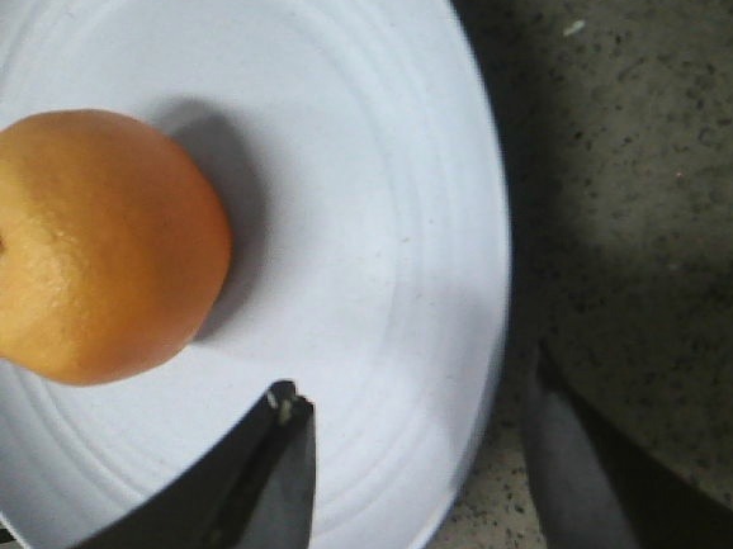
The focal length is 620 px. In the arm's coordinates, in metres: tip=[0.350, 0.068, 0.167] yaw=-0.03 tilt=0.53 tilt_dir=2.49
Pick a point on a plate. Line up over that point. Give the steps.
Plate: at (320, 85)
Going straight down, the gripper lands at: (467, 386)
Error right in the image ≈ -0.047 m
Error up in the image ≈ 0.076 m
Image right, in the arm's axes = (cos(yaw), sin(yaw)) = (cos(-0.03), sin(-0.03)) = (1.000, -0.030)
Image up, in the arm's axes = (-sin(yaw), cos(yaw)) = (0.030, 1.000)
Move = error right × image right + error up × image up = -0.047 × (1.000, -0.030) + 0.076 × (0.030, 1.000) = (-0.045, 0.077) m
Goal = tip + move = (0.350, 0.068) + (-0.045, 0.077) = (0.305, 0.145) m
Distance to move = √((-0.045)² + 0.077²) = 0.089 m
Already lined up (within 0.02 m)? 0.089 ≥ 0.02, so no
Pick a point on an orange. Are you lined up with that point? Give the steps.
Orange: at (117, 235)
Going straight down, the gripper lands at: (467, 386)
Error right in the image ≈ -0.075 m
Error up in the image ≈ 0.036 m
Image right, in the arm's axes = (cos(yaw), sin(yaw)) = (cos(-0.03), sin(-0.03)) = (1.000, -0.030)
Image up, in the arm's axes = (-sin(yaw), cos(yaw)) = (0.030, 1.000)
Move = error right × image right + error up × image up = -0.075 × (1.000, -0.030) + 0.036 × (0.030, 1.000) = (-0.074, 0.038) m
Goal = tip + move = (0.350, 0.068) + (-0.074, 0.038) = (0.276, 0.106) m
Distance to move = √((-0.074)² + 0.038²) = 0.083 m
Lined up (within 0.02 m)? 0.083 ≥ 0.02, so no
